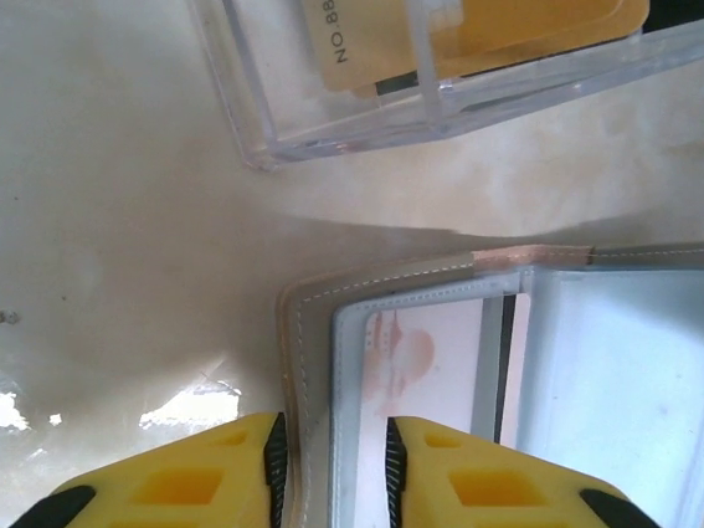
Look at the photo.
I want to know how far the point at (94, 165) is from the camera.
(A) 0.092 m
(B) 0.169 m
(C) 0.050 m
A
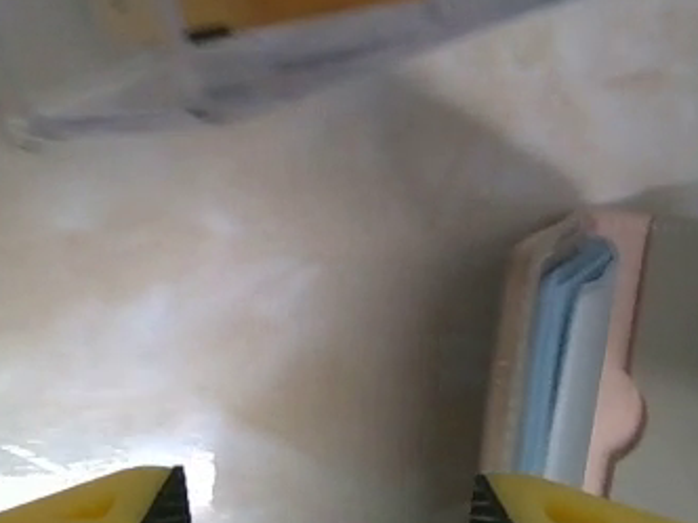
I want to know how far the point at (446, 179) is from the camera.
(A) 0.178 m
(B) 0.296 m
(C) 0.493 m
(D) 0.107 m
A
